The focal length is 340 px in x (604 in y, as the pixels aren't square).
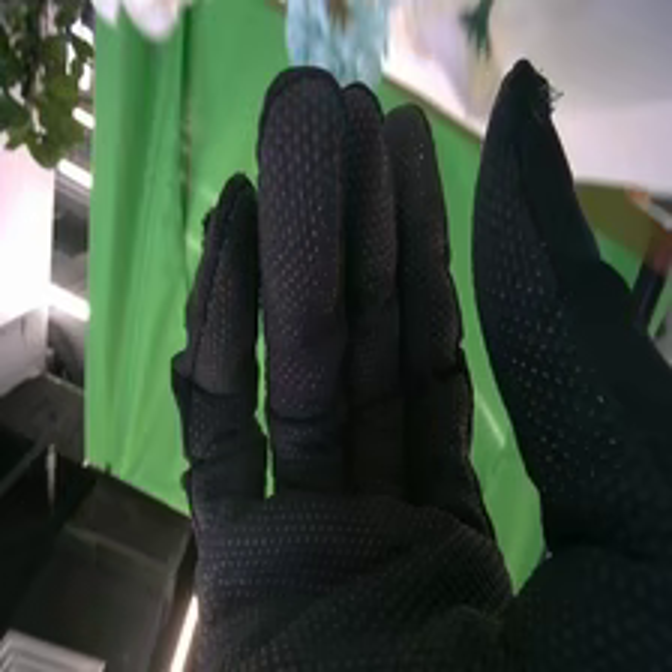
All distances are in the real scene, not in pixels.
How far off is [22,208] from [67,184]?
47.8cm

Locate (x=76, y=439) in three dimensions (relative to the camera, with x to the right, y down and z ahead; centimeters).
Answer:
(-196.8, 44.8, 251.6)

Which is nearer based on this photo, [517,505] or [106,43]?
[106,43]

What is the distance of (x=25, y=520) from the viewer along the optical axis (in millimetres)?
2067

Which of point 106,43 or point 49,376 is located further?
point 49,376

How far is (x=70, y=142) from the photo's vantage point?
2.172m

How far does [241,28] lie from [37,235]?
2.696m

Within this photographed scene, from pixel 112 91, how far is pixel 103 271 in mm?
339

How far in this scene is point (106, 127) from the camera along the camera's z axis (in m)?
1.053

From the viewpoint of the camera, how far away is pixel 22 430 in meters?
2.468

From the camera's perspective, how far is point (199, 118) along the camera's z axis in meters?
1.084

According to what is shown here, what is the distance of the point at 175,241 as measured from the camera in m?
1.143

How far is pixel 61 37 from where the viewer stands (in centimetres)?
209.9

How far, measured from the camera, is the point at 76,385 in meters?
2.878

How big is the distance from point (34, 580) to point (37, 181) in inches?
67.91

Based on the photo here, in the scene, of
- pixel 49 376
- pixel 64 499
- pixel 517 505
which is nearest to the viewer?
pixel 517 505

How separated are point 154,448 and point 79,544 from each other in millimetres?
1246

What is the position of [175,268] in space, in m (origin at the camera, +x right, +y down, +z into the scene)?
(-0.560, -0.125, 1.158)

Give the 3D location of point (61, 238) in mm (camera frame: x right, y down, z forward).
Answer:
(-2472, -476, 2990)

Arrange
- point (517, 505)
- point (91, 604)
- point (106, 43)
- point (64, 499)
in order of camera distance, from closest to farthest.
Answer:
point (106, 43)
point (517, 505)
point (91, 604)
point (64, 499)

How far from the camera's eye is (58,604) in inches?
71.59

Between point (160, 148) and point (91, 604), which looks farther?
point (91, 604)

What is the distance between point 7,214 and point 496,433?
10.650 feet
